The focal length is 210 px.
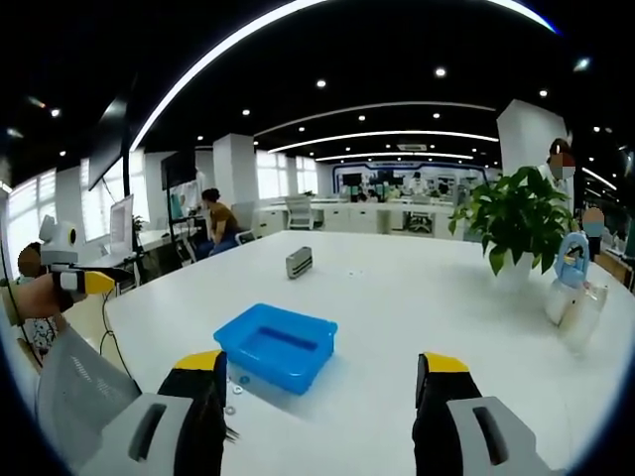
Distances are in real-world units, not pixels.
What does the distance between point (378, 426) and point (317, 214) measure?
298.5 centimetres

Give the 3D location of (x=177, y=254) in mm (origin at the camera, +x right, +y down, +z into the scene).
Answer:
(-1560, 8, 1904)

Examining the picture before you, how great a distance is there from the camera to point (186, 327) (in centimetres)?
37.0

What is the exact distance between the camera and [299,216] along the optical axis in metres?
3.022

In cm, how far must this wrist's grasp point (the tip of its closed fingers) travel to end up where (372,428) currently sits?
15.8

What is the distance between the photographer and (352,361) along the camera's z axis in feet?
0.953

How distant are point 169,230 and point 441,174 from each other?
588.1 cm

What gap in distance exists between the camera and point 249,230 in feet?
7.336

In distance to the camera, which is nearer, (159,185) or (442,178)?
(159,185)

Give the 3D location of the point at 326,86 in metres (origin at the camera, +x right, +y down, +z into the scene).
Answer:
(0.097, -2.498, 2.406)

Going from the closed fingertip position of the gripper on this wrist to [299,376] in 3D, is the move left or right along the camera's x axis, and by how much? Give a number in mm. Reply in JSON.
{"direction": "left", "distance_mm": 29}

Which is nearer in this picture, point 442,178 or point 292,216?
point 292,216

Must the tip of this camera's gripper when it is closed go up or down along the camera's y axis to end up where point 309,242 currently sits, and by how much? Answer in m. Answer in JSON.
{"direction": "up", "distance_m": 0.116}

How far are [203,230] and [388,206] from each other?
2436 mm

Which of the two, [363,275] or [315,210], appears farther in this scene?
[315,210]

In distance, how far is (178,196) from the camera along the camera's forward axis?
59.01 inches

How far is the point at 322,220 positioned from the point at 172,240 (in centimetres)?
205.2

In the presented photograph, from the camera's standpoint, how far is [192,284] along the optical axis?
1.944 ft

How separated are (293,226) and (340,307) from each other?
2.760m

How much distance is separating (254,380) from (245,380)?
1.4 cm

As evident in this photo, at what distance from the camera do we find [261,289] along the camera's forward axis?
552 mm

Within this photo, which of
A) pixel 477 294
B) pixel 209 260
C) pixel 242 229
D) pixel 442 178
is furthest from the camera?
pixel 442 178

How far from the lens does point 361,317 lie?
15.87 inches

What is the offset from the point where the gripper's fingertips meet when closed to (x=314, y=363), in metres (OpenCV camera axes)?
(-0.012, 0.078, 0.116)

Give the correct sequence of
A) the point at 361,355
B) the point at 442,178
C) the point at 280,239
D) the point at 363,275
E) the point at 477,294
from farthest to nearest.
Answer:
the point at 442,178
the point at 280,239
the point at 363,275
the point at 477,294
the point at 361,355

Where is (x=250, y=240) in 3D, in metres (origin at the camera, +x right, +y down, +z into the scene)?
(-0.757, -0.142, 2.187)

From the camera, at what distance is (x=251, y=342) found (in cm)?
33.6
